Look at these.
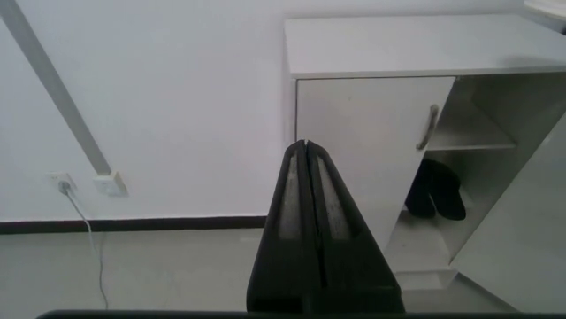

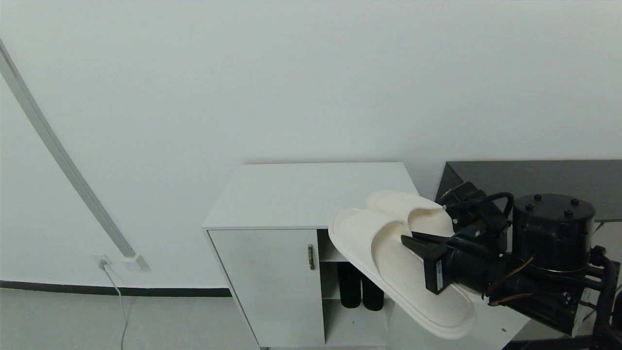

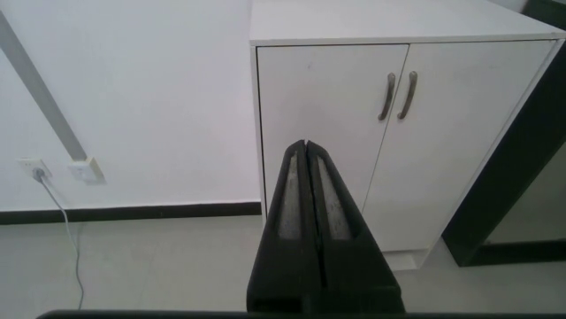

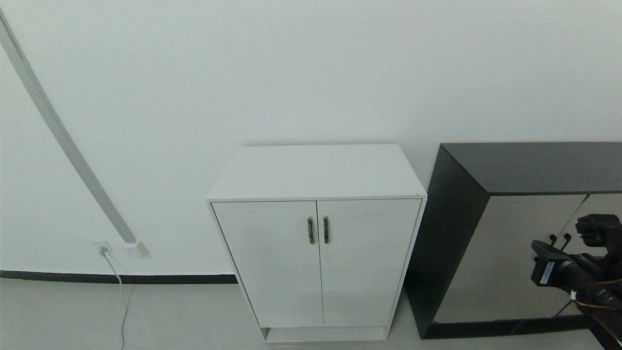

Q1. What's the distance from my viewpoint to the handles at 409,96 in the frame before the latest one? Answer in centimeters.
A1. 47.2 centimetres

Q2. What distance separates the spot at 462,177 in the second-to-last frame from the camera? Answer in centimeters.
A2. 62.2 centimetres

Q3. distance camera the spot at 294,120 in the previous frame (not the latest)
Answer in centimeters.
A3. 48.5 centimetres

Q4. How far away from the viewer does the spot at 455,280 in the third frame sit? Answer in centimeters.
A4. 89.4 centimetres

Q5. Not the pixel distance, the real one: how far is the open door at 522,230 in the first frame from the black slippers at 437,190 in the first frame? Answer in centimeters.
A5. 18.2 centimetres

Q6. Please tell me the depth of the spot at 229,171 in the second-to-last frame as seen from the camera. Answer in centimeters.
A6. 91.9 centimetres

